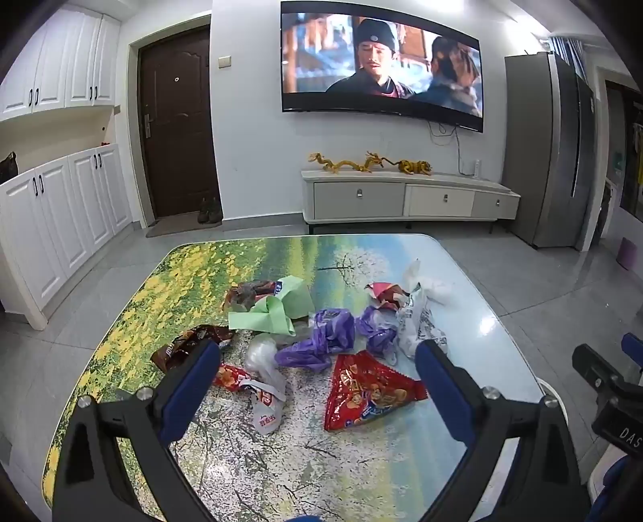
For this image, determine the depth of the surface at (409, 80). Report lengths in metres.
~1.221 metres
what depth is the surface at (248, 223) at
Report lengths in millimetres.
~1748 millimetres
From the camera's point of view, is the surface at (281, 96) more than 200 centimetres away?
No
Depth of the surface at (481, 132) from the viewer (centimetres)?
~142.7 centimetres
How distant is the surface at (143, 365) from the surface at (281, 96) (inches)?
~61.7 inches
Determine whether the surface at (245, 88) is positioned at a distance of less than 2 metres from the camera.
Yes
